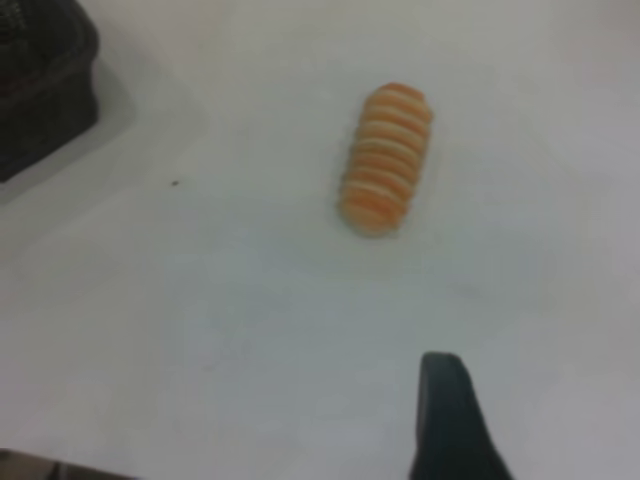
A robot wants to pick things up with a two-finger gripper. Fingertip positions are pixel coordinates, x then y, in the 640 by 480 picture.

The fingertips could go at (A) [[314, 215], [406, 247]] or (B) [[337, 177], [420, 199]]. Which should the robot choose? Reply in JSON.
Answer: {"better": "B", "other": "slips"}

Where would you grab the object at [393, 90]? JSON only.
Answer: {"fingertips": [[339, 152], [433, 173]]}

